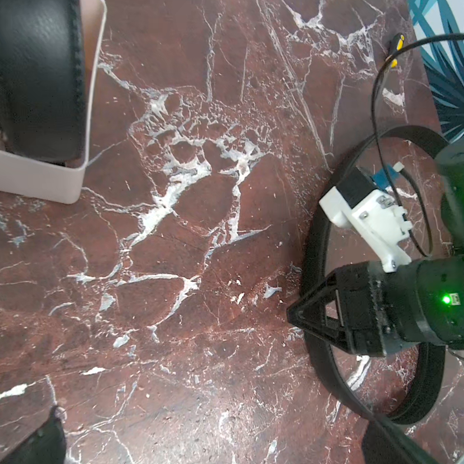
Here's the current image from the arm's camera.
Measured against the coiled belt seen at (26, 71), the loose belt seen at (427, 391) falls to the right in the image.
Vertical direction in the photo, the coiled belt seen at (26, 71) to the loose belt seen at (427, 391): down.
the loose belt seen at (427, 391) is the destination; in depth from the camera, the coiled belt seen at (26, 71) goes farther
